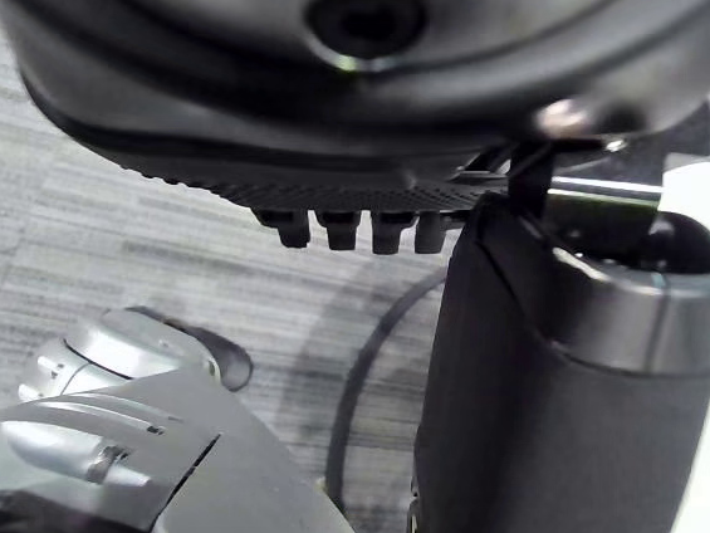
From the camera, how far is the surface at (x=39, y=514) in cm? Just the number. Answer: 8
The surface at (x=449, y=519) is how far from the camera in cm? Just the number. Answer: 6
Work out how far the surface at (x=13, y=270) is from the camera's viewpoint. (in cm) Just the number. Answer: 53
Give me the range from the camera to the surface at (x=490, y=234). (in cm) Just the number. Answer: 6
